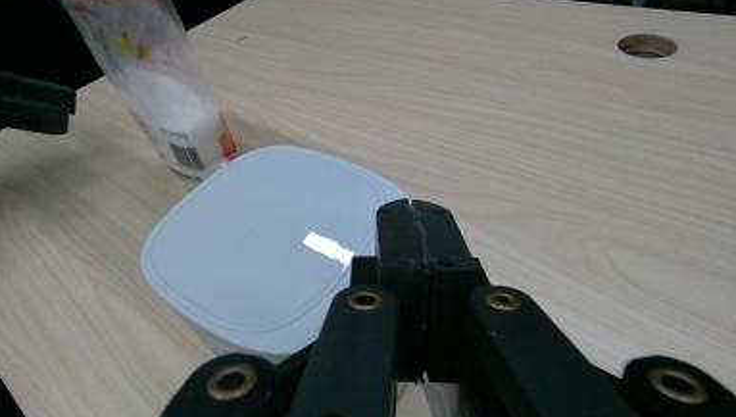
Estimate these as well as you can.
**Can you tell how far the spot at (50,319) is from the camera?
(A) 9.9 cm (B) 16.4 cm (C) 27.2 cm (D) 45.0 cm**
(C) 27.2 cm

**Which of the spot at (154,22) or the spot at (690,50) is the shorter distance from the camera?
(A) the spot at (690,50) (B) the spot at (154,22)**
(B) the spot at (154,22)

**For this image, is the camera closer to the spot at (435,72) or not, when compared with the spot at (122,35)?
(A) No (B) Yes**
(A) No

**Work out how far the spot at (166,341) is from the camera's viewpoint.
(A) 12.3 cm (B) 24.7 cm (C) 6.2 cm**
(B) 24.7 cm

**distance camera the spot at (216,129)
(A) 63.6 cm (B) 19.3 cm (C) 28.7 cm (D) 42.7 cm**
(C) 28.7 cm

